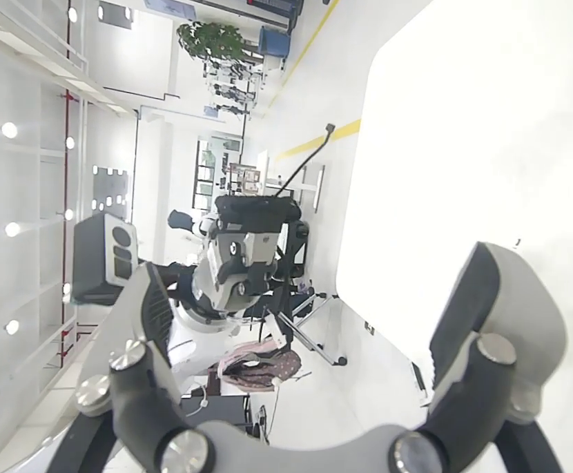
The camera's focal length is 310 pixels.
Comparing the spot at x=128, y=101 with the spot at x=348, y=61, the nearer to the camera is the spot at x=348, y=61.
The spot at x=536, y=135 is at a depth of 0.3 metres.
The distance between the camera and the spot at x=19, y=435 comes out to 5.2 metres.
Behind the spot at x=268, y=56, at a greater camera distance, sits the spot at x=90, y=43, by 1.0 metres.
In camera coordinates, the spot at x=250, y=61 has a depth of 5.2 metres.
